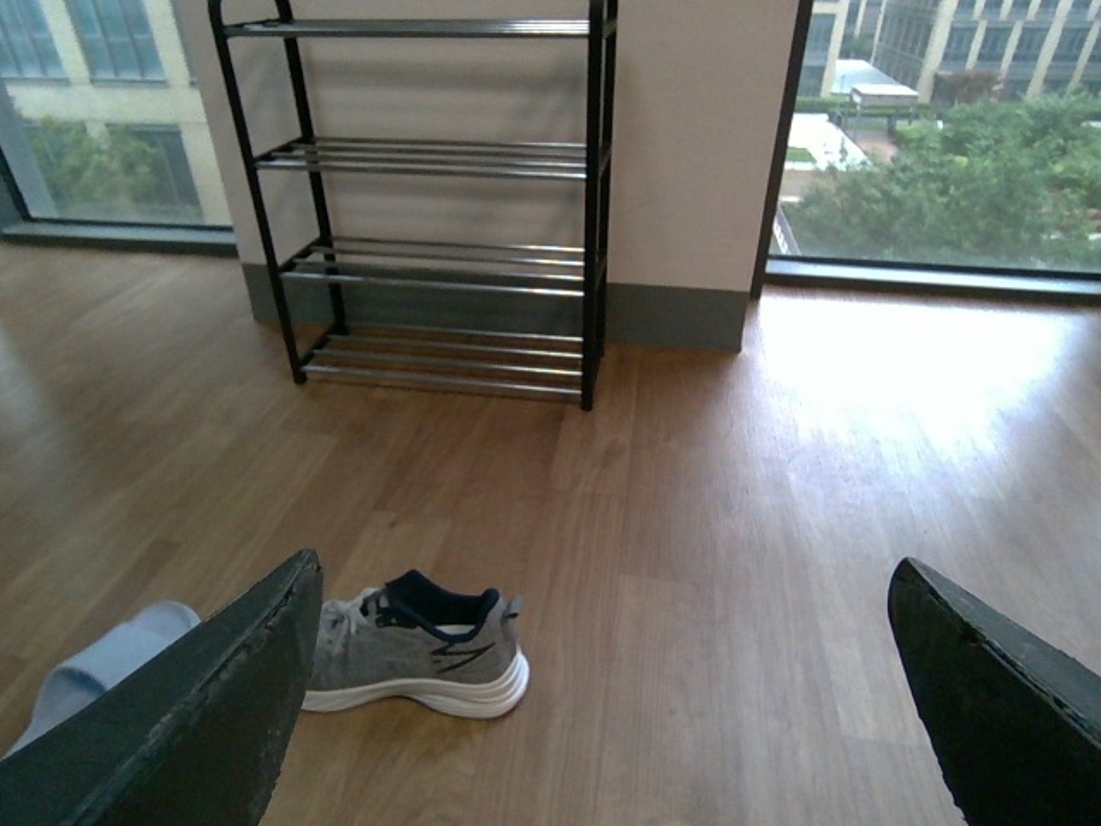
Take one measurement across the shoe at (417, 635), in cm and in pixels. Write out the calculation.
True span ≈ 11.7 cm
Edge pixels: (415, 700), (420, 573)
Apparent span = √((420 − 415)² + (700 − 573)²) = 127 px
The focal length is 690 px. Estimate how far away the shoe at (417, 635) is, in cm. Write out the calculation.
Depth = focal length × true span ÷ apparent span = 690 × 11.7 ÷ 127 = 63.6 cm
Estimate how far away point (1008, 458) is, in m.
1.003
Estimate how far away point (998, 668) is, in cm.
7.7
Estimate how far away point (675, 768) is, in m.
0.603
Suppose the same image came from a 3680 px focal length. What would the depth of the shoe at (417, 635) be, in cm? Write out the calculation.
Depth = focal length × true span ÷ apparent span = 3680 × 11.7 ÷ 127 = 339.0 cm
